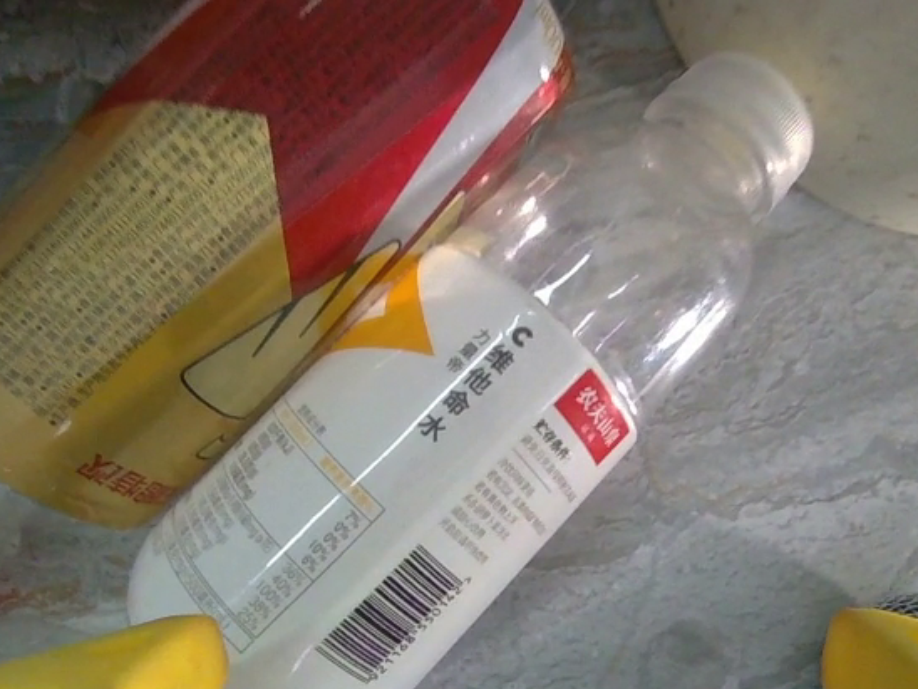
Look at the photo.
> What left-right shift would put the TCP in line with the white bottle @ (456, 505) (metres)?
0.012 metres to the left
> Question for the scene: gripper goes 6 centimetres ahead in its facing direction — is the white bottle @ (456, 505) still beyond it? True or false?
false
